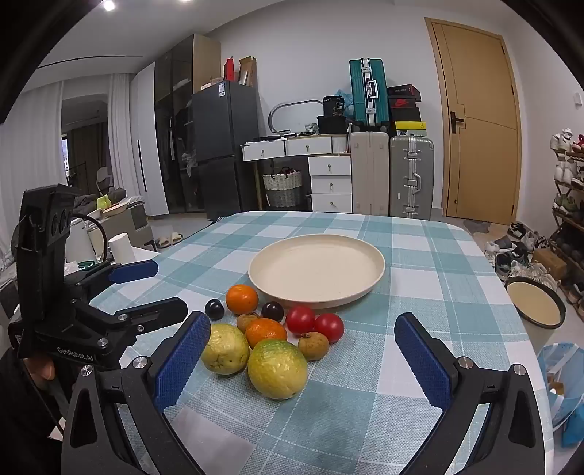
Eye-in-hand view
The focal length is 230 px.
The distance from the camera to pixel (x=316, y=61) is 161 cm.
The distance from the camera to pixel (x=347, y=325) is 24 cm.
The distance from the camera to pixel (x=229, y=374) is 18 cm.
The distance from the camera to pixel (x=218, y=167) is 202 cm.
The distance from the camera to pixel (x=460, y=281) is 28 cm.
The distance from the camera to pixel (x=339, y=407) is 15 cm.
